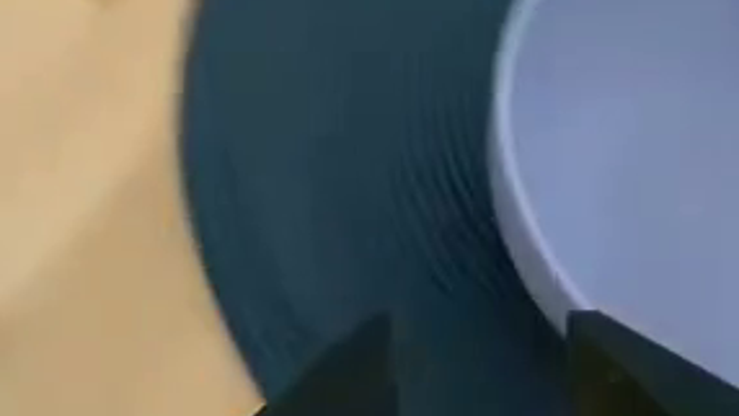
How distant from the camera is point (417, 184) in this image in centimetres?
27.2

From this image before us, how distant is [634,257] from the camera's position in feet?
0.813

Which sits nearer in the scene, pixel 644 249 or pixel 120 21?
pixel 644 249

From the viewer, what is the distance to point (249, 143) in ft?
0.886

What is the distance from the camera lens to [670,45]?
0.259 m

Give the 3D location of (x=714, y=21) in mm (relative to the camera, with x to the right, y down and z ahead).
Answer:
(109, -59, 259)

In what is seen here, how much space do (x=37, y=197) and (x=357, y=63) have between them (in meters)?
0.111

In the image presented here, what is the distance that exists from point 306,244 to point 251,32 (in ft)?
0.254

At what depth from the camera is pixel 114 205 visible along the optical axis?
261mm

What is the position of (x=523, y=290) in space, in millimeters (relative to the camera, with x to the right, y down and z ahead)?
(48, 26, 263)

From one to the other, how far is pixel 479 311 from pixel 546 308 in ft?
0.205

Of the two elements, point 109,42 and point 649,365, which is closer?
point 649,365

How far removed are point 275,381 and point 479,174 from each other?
9.3 cm

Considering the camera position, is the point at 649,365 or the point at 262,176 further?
the point at 262,176

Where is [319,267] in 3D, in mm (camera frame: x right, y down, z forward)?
(-15, 18, 258)

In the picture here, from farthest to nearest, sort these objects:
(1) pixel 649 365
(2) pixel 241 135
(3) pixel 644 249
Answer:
(2) pixel 241 135 → (3) pixel 644 249 → (1) pixel 649 365

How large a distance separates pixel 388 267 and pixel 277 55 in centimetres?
8.2

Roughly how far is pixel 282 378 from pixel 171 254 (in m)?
0.051

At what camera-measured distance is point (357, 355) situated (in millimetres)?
91

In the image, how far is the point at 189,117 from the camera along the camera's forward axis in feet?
0.890

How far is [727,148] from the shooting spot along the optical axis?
263mm

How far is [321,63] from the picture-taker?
283 millimetres

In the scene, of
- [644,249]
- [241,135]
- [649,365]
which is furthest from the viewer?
[241,135]
